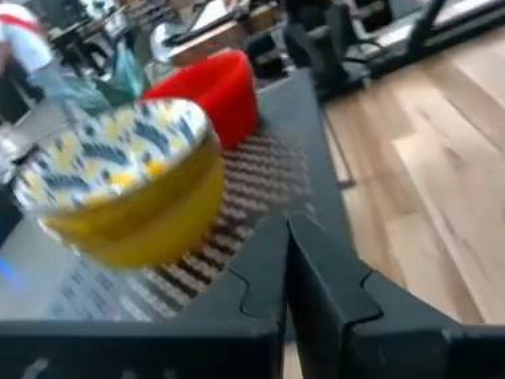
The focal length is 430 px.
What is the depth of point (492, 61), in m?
0.638
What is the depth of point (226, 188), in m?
0.359
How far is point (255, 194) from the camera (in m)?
0.330
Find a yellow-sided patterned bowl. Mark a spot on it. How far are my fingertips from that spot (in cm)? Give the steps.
Where the fingertips would meet: at (293, 238), depth ≈ 11.0 cm
Yellow-sided patterned bowl: at (124, 152), depth ≈ 33.6 cm
Forward = object depth - fingertip depth = 33.6 - 11.0 = 22.6 cm
Right of the fingertips ≈ -11.1 cm
Down from the fingertips ≈ -2.7 cm
Distance = √(forward² + right² + down²) = √(22.6² + (-11.1)² + (-2.7)²) = 25.3 cm
